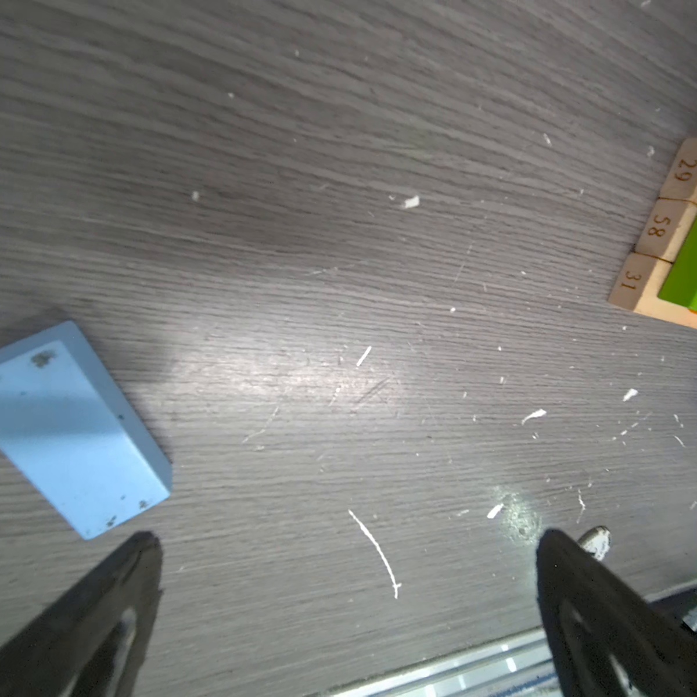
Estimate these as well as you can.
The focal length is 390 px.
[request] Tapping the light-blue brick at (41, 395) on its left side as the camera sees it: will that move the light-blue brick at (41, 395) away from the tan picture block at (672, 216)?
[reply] No
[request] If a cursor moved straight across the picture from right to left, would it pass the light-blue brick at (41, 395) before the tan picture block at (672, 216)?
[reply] No
